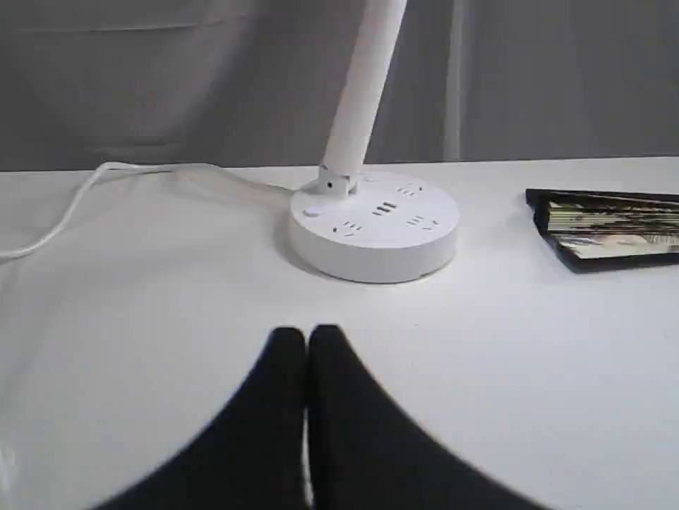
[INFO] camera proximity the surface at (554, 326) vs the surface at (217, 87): the surface at (554, 326)
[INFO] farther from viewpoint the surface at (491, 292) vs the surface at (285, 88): the surface at (285, 88)
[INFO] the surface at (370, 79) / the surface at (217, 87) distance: 91.9 centimeters
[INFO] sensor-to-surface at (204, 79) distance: 132.6 centimeters
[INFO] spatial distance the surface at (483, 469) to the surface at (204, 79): 114.9 centimeters
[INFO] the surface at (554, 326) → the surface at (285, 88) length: 100.2 centimeters
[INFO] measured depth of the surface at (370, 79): 49.1 centimeters
